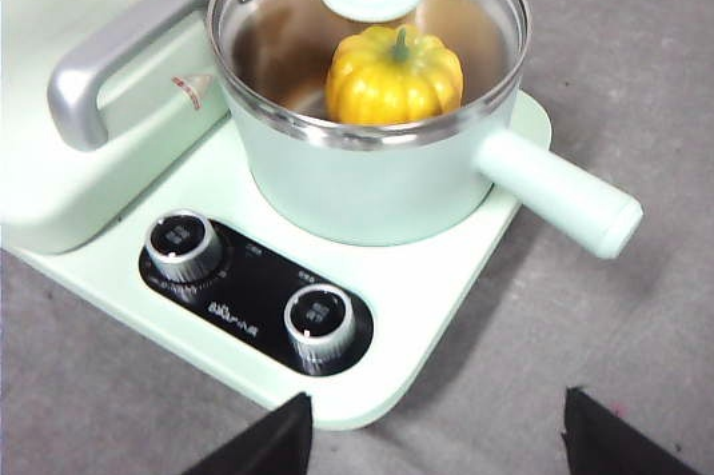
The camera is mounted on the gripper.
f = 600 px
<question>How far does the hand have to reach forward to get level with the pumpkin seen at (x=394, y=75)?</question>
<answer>9.7 inches.</answer>
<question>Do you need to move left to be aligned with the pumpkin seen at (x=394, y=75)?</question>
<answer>Yes.</answer>
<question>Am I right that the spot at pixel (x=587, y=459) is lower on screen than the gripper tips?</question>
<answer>Yes.</answer>
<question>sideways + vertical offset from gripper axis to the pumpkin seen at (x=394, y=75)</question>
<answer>Left 1.0 inches; up 2.0 inches.</answer>
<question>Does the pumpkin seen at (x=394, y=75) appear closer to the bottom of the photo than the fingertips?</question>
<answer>No.</answer>
